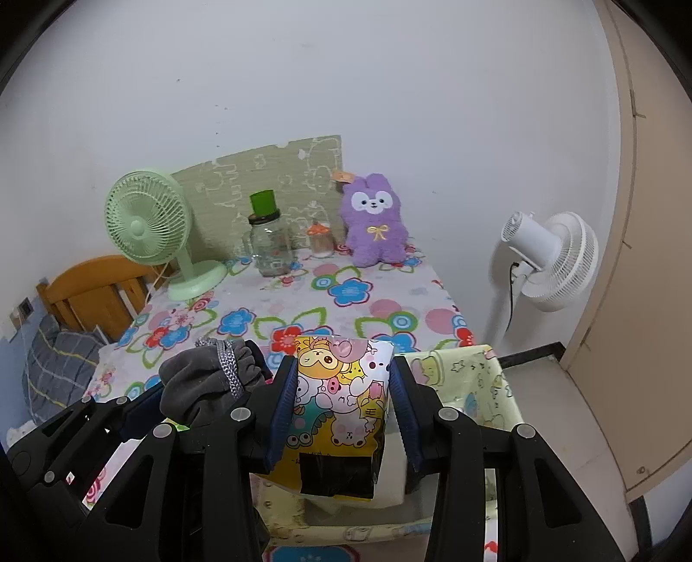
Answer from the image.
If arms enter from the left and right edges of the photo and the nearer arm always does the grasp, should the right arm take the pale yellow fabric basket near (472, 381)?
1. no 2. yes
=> 2
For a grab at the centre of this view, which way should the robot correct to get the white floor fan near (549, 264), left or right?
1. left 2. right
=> 2
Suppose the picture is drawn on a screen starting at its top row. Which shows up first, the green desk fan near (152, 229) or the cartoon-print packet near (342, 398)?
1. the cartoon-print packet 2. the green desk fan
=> 2
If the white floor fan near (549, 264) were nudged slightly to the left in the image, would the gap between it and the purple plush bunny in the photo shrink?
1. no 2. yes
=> 2
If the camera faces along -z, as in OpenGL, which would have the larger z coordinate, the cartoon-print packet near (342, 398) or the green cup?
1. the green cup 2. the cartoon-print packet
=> 2
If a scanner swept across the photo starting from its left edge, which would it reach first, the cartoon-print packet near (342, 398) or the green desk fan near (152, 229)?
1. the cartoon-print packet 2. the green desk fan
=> 2
